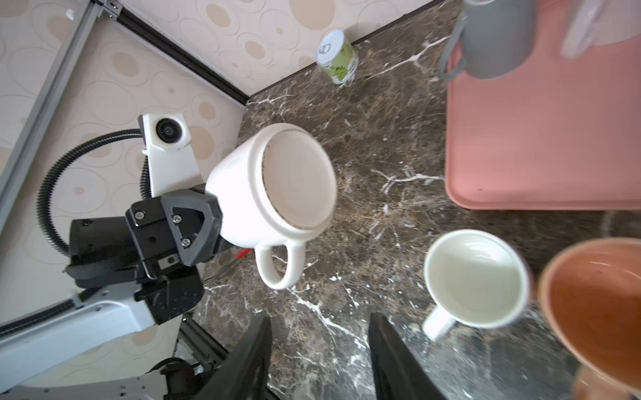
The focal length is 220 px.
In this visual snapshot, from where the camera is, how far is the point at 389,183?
378 mm

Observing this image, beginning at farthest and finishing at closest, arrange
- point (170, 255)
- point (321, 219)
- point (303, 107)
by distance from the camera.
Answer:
point (303, 107) > point (170, 255) > point (321, 219)

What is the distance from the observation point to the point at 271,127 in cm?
15.7

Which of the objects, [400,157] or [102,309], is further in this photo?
[400,157]

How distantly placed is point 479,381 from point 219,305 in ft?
1.89

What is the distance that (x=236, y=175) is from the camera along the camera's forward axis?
151mm

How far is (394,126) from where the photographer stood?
39.9 cm

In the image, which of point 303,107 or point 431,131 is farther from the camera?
point 303,107

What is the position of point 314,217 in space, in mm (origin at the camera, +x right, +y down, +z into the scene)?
(-4, 13, 163)

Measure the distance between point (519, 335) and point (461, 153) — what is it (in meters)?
0.21

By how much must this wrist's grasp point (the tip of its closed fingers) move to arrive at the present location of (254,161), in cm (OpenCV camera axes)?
(-4.1, -7.2, 5.0)

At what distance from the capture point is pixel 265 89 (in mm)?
762

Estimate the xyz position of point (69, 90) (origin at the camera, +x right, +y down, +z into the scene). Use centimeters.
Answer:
(-59.5, -23.8, 53.1)

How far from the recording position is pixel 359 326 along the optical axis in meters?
0.35

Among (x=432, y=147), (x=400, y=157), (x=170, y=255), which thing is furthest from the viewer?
(x=400, y=157)

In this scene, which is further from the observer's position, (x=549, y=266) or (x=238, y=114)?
(x=238, y=114)

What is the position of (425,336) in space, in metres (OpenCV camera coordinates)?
(0.136, 0.169, 0.291)

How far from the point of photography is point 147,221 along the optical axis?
0.20 meters

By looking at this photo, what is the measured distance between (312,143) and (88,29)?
73.8 cm

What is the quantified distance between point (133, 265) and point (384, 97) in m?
0.45

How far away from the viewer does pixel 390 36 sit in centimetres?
45.9

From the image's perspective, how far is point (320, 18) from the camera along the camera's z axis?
0.53m

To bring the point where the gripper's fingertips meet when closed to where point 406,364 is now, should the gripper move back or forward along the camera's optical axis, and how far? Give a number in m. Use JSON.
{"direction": "back", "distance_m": 0.029}

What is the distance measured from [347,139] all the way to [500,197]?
0.897 ft

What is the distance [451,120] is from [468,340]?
10.80 inches

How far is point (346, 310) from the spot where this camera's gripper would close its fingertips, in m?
0.30

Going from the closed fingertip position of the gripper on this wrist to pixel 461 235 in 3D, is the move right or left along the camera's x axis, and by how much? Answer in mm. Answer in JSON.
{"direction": "right", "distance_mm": 142}
